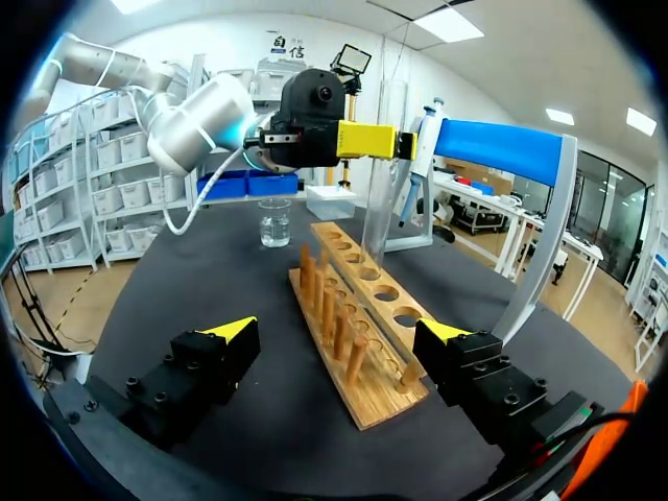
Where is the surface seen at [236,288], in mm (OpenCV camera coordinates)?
(-148, 66, 292)

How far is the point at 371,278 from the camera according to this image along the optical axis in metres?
0.195

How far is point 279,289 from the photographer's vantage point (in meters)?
0.301

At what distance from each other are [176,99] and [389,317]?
218.5 centimetres

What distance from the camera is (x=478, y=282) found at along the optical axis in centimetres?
34.2

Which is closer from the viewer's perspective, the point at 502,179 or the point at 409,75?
the point at 409,75

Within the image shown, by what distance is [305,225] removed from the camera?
0.530 meters

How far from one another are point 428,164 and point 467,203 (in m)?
3.264

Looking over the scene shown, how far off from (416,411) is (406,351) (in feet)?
0.286

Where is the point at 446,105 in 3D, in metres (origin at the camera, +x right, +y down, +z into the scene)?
(1.680, -2.145, 2.642)

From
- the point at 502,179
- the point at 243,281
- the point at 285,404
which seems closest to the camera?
the point at 285,404

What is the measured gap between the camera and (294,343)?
217mm

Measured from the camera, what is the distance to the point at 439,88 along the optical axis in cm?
247.2

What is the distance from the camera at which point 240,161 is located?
6.602 ft

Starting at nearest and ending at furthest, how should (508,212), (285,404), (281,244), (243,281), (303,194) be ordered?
(285,404)
(243,281)
(281,244)
(508,212)
(303,194)

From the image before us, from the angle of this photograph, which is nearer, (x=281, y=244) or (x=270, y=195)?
(x=281, y=244)

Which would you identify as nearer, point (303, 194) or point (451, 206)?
point (303, 194)

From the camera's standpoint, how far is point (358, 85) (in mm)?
1611

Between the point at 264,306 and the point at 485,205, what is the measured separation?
186.5 centimetres

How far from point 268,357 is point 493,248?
315.2 centimetres

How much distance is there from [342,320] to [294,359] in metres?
0.082

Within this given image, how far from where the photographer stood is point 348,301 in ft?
0.903

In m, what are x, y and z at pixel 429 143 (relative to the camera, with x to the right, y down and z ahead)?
(0.141, -0.155, 0.296)
